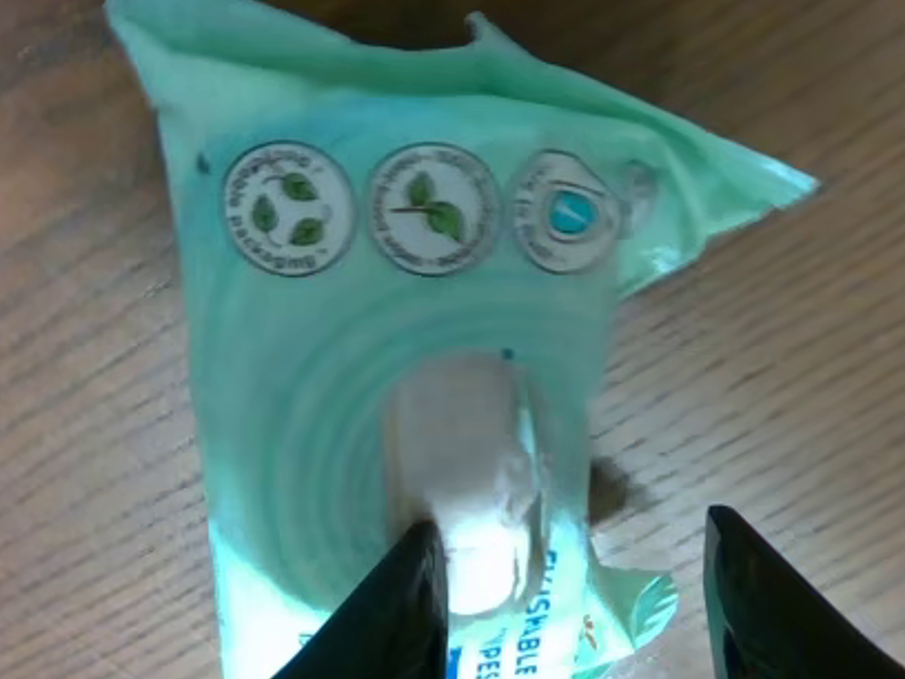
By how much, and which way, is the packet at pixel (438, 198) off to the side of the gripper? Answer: left 0.6 inches
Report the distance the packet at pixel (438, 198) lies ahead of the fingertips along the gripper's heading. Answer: 0.6 inches
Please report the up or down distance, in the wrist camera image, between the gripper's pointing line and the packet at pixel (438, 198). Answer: up 1.9 inches
